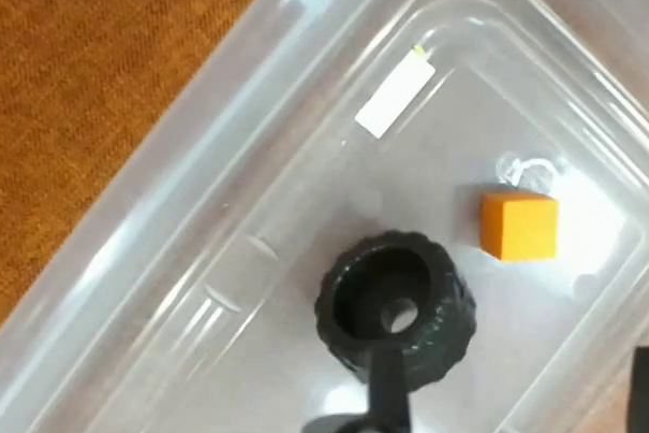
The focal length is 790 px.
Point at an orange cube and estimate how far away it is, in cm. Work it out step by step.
Location: (519, 232)
Endpoints: (480, 225), (557, 229)
Size in pixels = √((557 − 480)² + (229 − 225)²) = 77 px
Actual size ≈ 3.2 cm
Depth = focal length × actual size / size in pixels = 790 × 3.2 / 77 = 32.8 cm
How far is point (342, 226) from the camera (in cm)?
33.3
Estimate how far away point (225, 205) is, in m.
0.32
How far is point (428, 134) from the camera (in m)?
0.33
